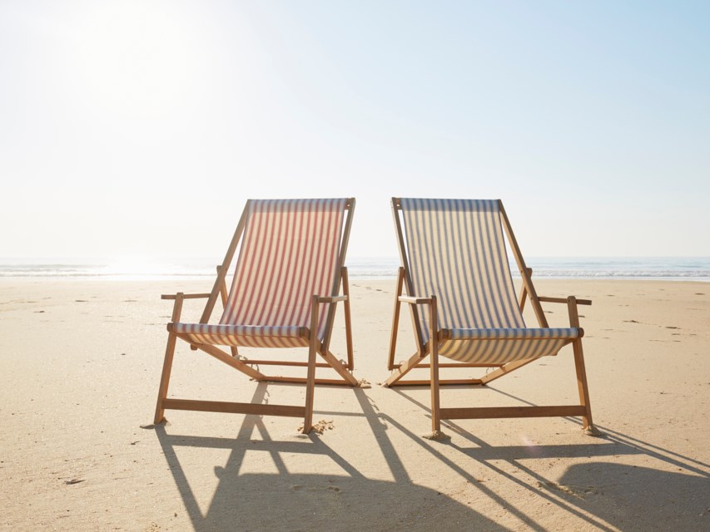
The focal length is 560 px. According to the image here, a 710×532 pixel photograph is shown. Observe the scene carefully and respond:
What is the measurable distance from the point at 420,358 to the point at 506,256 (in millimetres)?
1187

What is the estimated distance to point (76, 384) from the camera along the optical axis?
3596 millimetres

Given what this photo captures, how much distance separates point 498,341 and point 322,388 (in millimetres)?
1476

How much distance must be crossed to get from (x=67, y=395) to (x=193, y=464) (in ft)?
4.72

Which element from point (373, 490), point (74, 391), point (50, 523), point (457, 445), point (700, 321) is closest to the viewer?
point (50, 523)

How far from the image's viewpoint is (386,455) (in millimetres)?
2507

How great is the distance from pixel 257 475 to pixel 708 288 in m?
13.7

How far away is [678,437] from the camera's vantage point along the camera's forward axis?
109 inches

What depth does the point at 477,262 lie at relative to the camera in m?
3.85

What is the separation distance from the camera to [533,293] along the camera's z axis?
3.43 metres

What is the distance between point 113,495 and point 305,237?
2199 mm

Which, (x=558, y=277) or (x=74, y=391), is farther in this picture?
(x=558, y=277)

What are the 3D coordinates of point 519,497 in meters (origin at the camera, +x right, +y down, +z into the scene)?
(0.61, 0.85, 2.07)

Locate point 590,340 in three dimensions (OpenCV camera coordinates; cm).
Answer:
(237, 75, 565)

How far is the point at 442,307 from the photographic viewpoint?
3.59 metres

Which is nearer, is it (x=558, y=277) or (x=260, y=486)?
(x=260, y=486)

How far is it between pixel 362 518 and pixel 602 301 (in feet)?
29.5

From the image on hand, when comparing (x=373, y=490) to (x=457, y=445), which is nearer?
(x=373, y=490)

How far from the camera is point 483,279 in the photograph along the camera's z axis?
378 centimetres

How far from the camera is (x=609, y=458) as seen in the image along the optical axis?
8.24 feet

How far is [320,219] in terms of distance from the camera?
389 centimetres

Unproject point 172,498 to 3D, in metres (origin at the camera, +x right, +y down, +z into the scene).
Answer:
(-0.66, 0.84, 2.00)

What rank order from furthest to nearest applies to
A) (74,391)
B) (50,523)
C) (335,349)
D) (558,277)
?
(558,277), (335,349), (74,391), (50,523)
